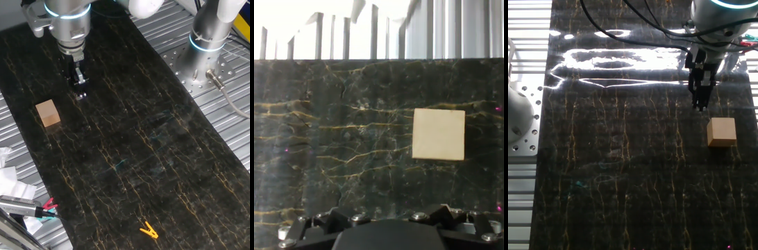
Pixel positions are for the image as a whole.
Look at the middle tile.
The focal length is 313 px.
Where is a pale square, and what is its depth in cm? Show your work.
Pixel: (439, 134)
Edges: (412, 133), (464, 135)
Span in the image = sqrt((464 - 412)^2 + (135 - 133)^2) = 52 px
Actual span: about 6.1 cm
Depth = focal length * actual span / span in the image = 313 * 6.1 / 52 = 36.7 cm
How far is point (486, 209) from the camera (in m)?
0.410
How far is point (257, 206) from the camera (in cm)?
42.3
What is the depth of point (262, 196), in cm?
42.5
